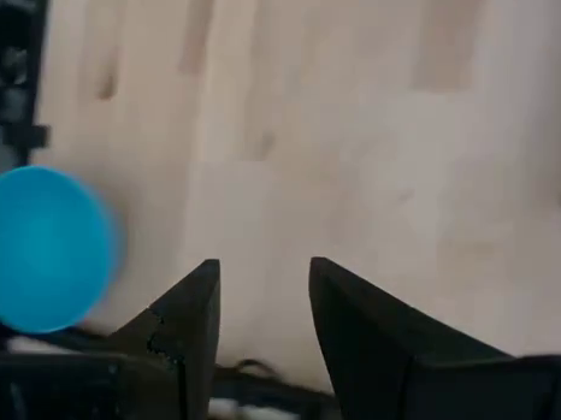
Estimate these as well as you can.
The teal bowl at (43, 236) lies roughly 342 mm from the fingertips.
